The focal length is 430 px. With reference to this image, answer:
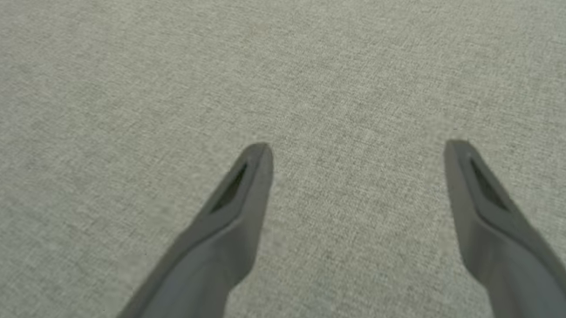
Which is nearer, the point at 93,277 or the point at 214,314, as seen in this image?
the point at 214,314

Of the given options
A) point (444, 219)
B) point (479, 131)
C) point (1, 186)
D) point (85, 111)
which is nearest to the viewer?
point (444, 219)

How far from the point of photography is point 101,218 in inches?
6.95

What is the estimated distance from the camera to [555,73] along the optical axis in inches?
7.45

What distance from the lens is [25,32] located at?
0.28 m

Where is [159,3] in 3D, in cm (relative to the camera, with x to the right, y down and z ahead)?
(-7.9, -10.0, 27.9)

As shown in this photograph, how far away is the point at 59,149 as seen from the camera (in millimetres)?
205

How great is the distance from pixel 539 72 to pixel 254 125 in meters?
0.14

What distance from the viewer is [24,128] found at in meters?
0.22

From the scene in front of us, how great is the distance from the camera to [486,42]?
213mm

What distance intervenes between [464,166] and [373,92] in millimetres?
107

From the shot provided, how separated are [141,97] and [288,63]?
2.89 inches

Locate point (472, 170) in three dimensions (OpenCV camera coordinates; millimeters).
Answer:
(43, 3, 94)

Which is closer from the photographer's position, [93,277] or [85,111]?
[93,277]

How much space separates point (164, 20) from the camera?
0.26m

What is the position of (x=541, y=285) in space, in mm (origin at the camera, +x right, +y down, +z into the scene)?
(43, 21, 69)

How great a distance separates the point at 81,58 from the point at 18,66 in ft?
0.12

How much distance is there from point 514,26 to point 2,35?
306 millimetres

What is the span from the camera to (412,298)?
13.6 cm

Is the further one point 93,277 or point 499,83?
point 499,83

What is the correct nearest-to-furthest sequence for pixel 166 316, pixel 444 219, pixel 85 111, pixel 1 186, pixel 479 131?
pixel 166 316
pixel 444 219
pixel 479 131
pixel 1 186
pixel 85 111

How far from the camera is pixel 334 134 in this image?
18.3 centimetres

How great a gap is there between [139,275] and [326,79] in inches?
4.53
